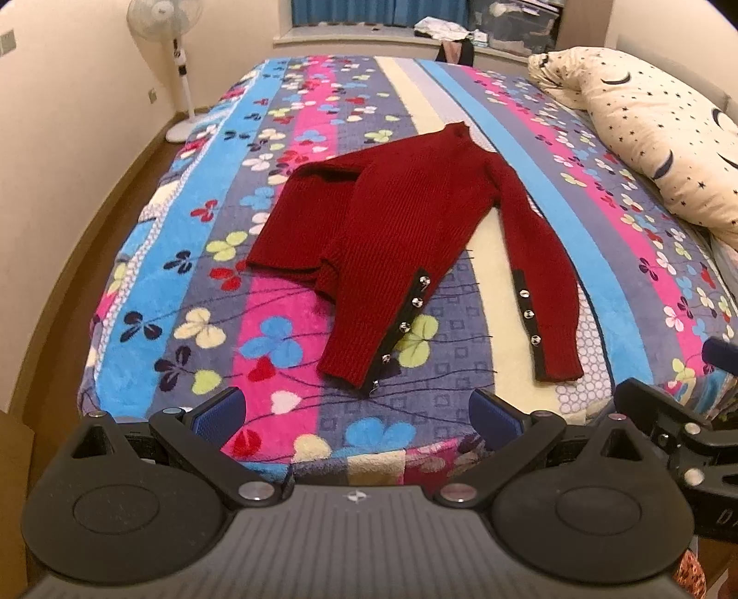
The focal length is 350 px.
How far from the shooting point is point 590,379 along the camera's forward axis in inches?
15.74

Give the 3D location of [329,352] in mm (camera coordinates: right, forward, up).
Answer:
(-35, 397, -51)

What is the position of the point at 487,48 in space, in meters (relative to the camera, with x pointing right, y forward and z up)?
(0.870, 1.712, 1.764)

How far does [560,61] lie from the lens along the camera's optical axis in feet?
3.64

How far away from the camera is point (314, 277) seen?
464 millimetres

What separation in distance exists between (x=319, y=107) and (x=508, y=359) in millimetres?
879

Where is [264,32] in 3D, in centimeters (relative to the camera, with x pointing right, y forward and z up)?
(-58.2, 155.2, 170.2)

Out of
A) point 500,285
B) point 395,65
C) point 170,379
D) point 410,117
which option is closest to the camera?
point 170,379

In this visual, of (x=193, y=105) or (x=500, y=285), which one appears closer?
(x=500, y=285)

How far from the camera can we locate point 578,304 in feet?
1.48

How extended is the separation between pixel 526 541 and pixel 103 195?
1876mm

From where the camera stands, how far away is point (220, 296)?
452 millimetres

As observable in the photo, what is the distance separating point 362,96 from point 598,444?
1.15m

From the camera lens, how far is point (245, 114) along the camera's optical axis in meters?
0.86

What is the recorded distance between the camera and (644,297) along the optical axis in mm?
497

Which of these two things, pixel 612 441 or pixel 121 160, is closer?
pixel 612 441

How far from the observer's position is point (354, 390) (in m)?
0.39

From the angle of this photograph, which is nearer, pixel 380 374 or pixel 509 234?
pixel 380 374

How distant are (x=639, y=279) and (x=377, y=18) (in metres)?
2.64

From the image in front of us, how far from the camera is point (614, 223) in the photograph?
0.64 m

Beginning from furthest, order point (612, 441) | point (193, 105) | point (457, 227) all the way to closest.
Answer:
point (193, 105) > point (457, 227) > point (612, 441)

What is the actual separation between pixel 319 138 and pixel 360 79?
22.56 inches

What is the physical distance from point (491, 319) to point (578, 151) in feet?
2.88
